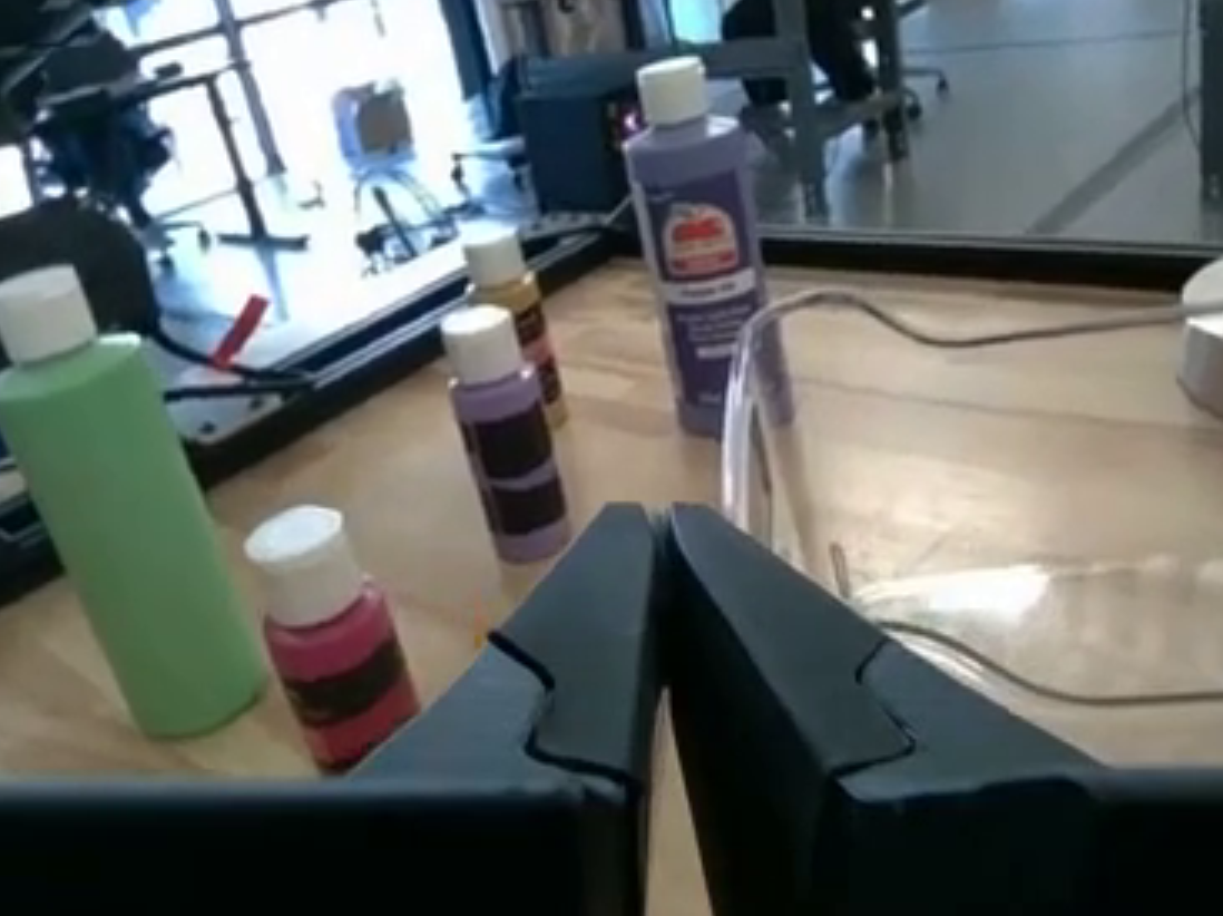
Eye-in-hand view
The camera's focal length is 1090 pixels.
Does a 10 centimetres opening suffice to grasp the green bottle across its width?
Yes

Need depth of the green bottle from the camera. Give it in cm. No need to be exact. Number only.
33

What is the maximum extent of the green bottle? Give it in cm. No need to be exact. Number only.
16

